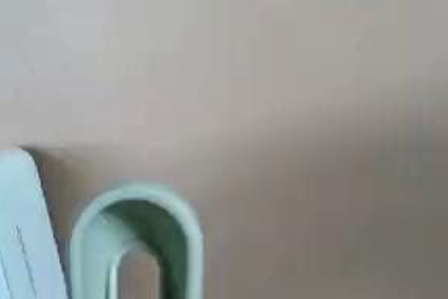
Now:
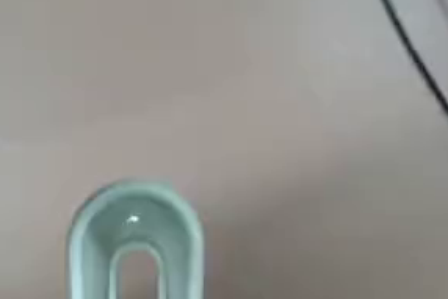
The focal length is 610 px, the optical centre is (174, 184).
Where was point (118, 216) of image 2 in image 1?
moved
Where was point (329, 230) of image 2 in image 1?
out of view
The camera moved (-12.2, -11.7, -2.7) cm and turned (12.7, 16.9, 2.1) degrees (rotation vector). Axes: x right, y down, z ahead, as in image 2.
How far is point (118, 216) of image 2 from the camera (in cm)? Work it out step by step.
Same point in image 1: it moved, so can't triangulate
Depth ≈ 14.3 cm
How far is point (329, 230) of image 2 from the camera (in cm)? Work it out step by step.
Same point in image 1: out of view, so can't triangulate
Depth ≈ 48.6 cm
